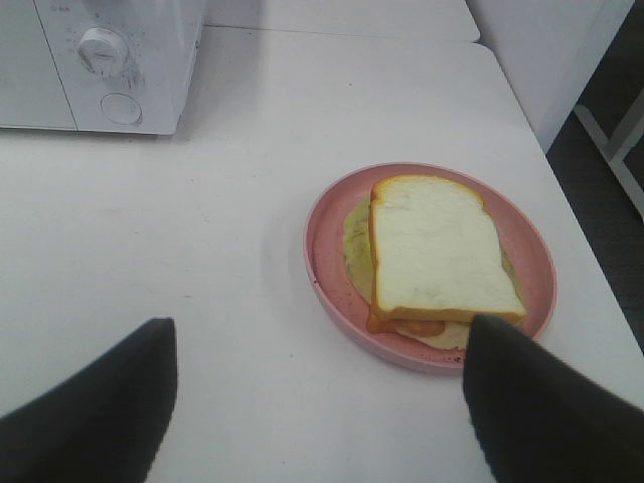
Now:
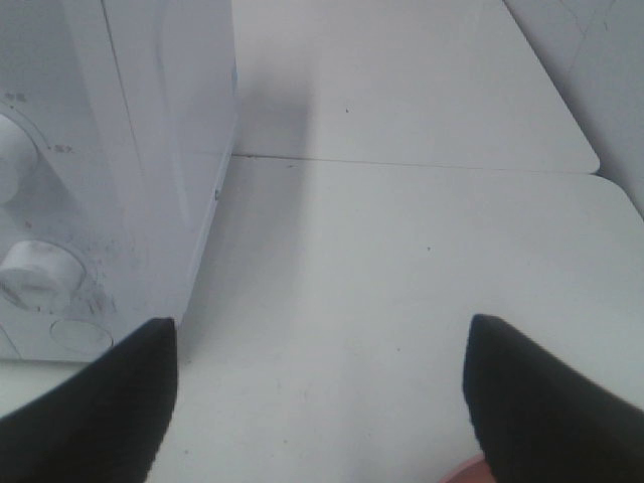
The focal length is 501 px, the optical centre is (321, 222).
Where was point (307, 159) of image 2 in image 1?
[262, 29]
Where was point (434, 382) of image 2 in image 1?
[346, 153]
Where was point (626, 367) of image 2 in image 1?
[468, 147]
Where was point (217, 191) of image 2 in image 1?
[197, 42]
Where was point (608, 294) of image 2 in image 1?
[466, 111]
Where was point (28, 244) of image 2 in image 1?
[96, 29]
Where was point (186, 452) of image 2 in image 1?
[192, 181]
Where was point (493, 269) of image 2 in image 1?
[392, 97]
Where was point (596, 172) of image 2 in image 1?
[476, 41]
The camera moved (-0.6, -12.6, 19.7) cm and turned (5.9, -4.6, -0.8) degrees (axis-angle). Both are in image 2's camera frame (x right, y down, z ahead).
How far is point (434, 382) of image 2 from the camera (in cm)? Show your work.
Same point in image 1: (346, 153)
Lens distortion: small
Corrected for the turn = (346, 153) rotated by (-5.9, 4.6, 0.8) degrees = (387, 205)
Shift in y = 205 − 382 = -177 px
Pixels from centre = 205 − 222 = -17 px
Depth = (focal length × move down − pixels from centre × move ahead) ÷ shift = (501 × (-12.6) − (-17) × 19.7) ÷ (-177) = (-6312.6 − (-334.9)) ÷ (-177) = -5977.7 ÷ (-177) = 33.8 cm
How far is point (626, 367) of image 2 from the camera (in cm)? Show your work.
Same point in image 1: (468, 147)
Lens distortion: small
Corrected for the turn = (468, 147) rotated by (-5.9, 4.6, 0.8) degrees = (512, 200)
Shift in y = 200 − 367 = -167 px
Pixels from centre = 200 − 222 = -22 px
Depth = (focal length × move down − pixels from centre × move ahead) ÷ shift = (501 × (-12.6) − (-22) × 19.7) ÷ (-167) = (-6312.6 − (-433.4)) ÷ (-167) = -5879.2 ÷ (-167) = 35.2 cm
